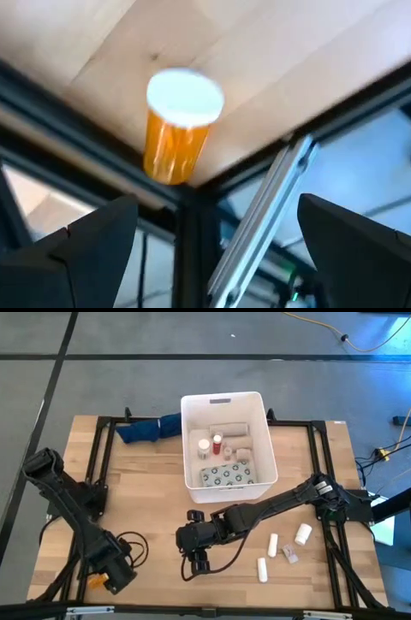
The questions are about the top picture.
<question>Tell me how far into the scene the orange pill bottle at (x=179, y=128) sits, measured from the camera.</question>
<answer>Around 6.7 inches.</answer>
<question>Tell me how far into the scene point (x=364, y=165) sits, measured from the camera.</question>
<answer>Around 10.2 inches.</answer>
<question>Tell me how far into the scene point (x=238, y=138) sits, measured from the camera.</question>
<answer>Around 9.0 inches.</answer>
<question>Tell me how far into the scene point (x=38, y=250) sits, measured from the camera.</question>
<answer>Around 2.3 inches.</answer>
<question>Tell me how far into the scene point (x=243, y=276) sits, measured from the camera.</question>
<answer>Around 8.4 inches.</answer>
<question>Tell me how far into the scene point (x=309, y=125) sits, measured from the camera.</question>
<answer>Around 8.8 inches.</answer>
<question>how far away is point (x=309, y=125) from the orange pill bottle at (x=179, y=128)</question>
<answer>Around 4.4 inches.</answer>
